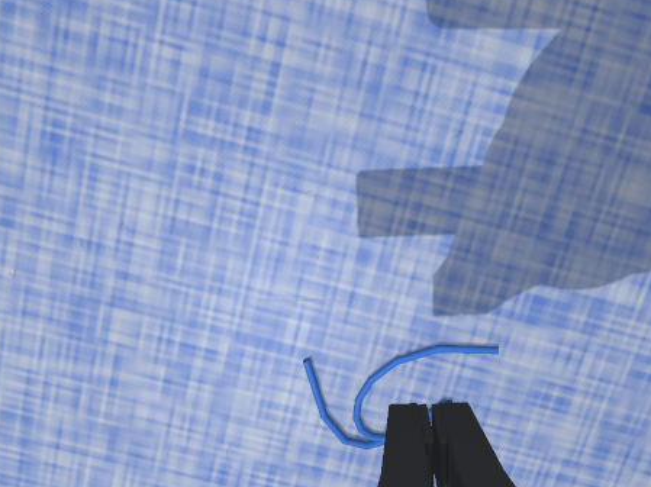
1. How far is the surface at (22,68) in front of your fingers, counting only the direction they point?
The remaining forward travel before the fingers are even with the surface at (22,68) is 58 millimetres.
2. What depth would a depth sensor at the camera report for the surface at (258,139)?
From the lens, the surface at (258,139) is about 142 millimetres away.
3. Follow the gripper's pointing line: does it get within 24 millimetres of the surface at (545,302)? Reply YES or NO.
NO
